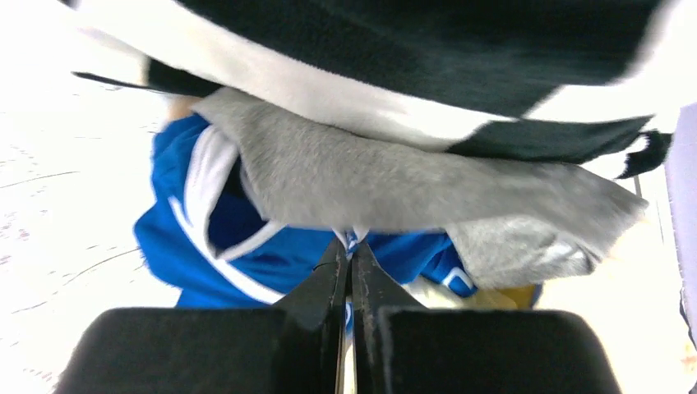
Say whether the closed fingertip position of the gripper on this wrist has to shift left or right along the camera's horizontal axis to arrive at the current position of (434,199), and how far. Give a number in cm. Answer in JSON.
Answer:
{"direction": "right", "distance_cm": 3.1}

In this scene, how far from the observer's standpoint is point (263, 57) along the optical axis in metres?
0.118

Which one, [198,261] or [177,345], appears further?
[198,261]

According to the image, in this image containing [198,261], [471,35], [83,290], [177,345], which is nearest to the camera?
[177,345]

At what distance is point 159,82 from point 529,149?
189 mm

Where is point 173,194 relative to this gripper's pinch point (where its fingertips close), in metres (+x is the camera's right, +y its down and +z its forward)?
(-0.091, -0.022, 0.034)

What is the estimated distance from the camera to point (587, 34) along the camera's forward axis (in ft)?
0.226

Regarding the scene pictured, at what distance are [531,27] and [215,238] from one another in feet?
0.485

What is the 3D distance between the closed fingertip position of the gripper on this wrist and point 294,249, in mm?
46

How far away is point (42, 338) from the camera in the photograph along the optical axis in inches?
9.28

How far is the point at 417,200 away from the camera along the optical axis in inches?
5.20

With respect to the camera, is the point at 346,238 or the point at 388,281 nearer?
the point at 388,281

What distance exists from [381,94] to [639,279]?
0.250 m

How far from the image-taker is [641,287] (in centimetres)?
24.7

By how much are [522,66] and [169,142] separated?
0.541 feet

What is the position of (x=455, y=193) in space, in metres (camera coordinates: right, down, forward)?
(0.039, -0.003, 0.133)

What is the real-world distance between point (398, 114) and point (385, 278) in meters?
0.058

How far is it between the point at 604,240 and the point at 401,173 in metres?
0.093

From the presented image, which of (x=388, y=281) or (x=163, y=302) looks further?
(x=163, y=302)

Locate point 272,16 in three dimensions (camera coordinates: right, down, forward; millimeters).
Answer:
(-18, -42, 81)

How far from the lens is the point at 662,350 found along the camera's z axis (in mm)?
267

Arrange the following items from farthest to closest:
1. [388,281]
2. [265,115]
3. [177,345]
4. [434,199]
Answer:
[265,115], [434,199], [388,281], [177,345]

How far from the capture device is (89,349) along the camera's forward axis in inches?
1.27

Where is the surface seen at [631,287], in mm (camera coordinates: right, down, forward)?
(196, 61, 246)

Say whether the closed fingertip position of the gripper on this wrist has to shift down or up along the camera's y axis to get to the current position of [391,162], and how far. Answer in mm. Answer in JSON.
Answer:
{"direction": "up", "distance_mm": 33}

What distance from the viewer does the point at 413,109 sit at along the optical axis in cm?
11.8

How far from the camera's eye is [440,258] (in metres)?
0.187
